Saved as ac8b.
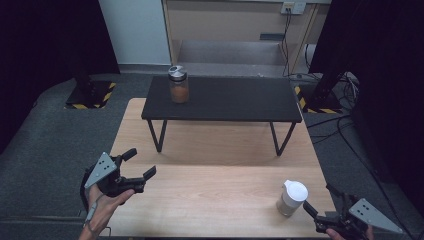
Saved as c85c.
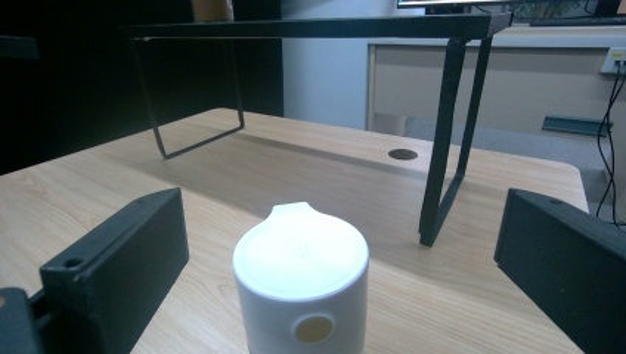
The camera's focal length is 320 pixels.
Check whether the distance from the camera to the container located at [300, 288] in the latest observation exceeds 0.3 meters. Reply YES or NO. NO
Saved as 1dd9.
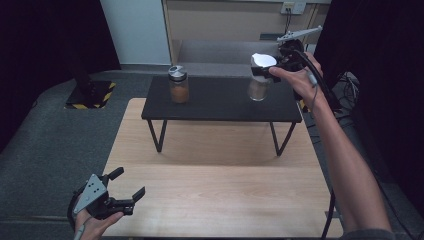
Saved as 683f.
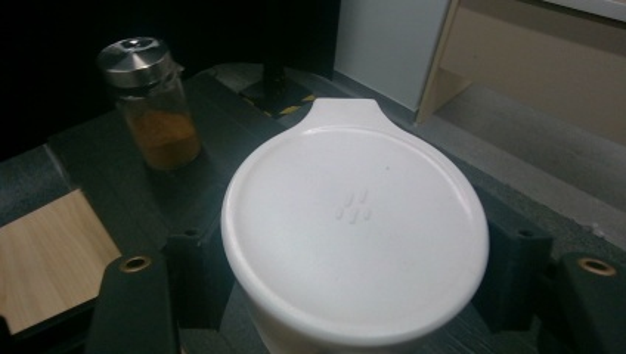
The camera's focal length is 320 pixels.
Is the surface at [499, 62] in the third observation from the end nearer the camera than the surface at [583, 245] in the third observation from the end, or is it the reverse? The surface at [583, 245] in the third observation from the end
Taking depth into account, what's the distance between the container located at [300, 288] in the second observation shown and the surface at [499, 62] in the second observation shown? About 1.678 meters
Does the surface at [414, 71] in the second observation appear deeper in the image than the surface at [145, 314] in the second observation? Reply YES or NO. YES
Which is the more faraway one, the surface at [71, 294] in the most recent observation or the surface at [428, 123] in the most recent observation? The surface at [428, 123] in the most recent observation
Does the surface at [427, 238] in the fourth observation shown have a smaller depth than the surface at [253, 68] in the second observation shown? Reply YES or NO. YES
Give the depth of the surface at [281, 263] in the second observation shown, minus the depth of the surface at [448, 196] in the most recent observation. 0.070 meters
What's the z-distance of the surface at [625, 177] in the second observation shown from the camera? About 1.370 meters
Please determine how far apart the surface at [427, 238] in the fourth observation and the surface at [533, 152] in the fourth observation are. About 1.953 meters
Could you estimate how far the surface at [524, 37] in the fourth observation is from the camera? About 1.192 meters
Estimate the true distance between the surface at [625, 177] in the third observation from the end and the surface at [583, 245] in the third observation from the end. About 1.830 meters
